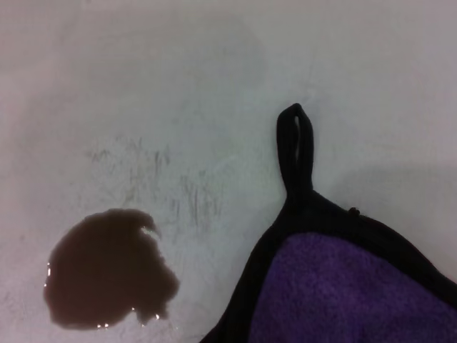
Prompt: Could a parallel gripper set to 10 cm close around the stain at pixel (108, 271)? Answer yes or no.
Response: Yes

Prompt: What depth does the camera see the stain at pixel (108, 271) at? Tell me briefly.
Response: 19.4 cm, roughly.

